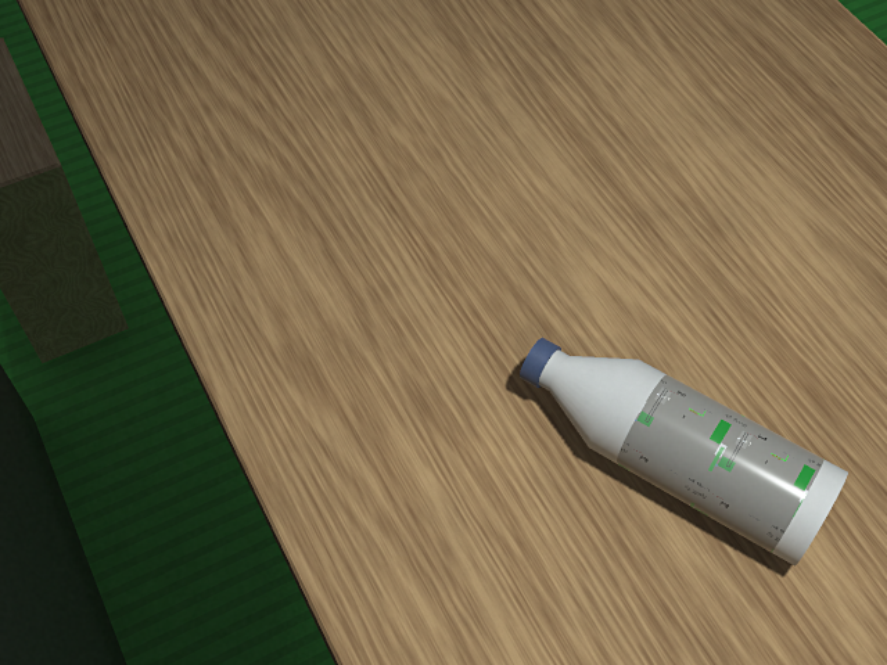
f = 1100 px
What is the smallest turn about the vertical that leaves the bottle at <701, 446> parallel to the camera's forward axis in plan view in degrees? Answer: 57°
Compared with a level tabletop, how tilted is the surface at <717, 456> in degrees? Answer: 26°
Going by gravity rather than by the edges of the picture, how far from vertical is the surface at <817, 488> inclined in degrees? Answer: 87°
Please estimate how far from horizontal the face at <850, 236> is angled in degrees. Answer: 0°
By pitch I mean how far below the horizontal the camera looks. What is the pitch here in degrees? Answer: 56°
